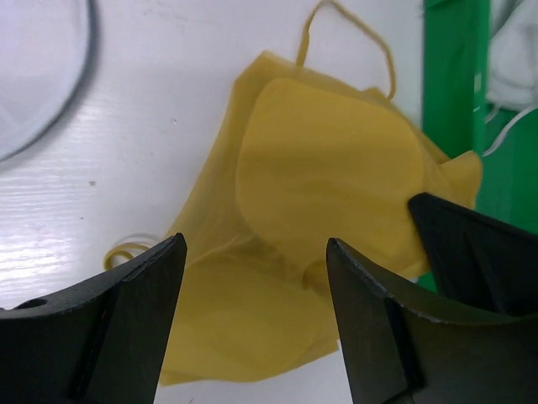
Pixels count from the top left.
Question: Judging by the image, which way, down or up, should the thin strap at pixel (303,50) go to reach the bag at pixel (314,160)?
Answer: Down.

Question: From the gripper, is the bag at pixel (314,160) toward the left or right edge of the image?
Answer: Right.

Question: State whether the thin strap at pixel (303,50) appears to the left or right of the gripper in the photo.
Answer: Right.

